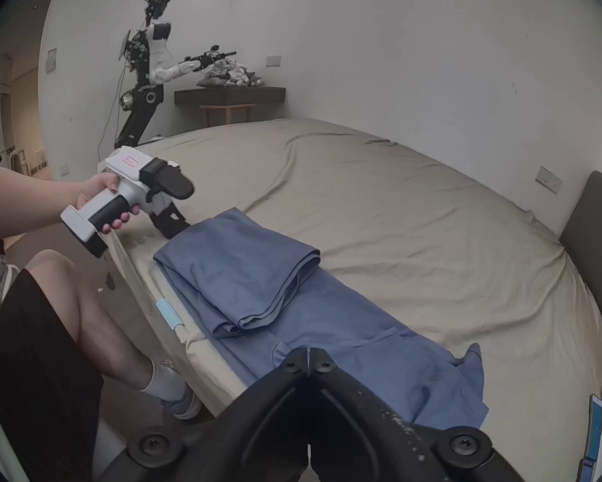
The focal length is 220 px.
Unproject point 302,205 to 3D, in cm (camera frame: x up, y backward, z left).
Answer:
(7.7, -48.8, -0.4)

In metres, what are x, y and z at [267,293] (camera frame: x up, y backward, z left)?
(-0.058, -0.243, 0.038)

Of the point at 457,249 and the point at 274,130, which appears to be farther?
the point at 274,130

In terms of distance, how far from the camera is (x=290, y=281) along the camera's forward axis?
0.843ft

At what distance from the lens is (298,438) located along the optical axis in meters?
0.066

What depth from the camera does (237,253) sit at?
11.32 inches

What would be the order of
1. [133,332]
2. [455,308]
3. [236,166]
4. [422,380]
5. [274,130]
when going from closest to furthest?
[422,380], [455,308], [236,166], [133,332], [274,130]

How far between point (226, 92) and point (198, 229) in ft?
4.754

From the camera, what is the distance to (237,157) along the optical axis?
0.717m

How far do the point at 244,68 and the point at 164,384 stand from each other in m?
2.136

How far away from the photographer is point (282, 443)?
0.190 ft

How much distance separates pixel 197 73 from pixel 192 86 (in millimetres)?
154

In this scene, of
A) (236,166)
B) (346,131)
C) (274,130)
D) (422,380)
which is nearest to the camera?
(422,380)

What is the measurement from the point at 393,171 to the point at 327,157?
259 millimetres

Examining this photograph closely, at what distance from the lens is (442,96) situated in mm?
965

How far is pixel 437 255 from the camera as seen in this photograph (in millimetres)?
400

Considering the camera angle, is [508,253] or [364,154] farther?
[364,154]

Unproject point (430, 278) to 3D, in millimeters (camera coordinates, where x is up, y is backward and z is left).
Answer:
(-63, -345, -226)

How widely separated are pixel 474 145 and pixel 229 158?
1.304m

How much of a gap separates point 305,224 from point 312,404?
370 mm

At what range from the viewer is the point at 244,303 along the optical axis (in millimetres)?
232

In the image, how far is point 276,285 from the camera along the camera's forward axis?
0.251 metres
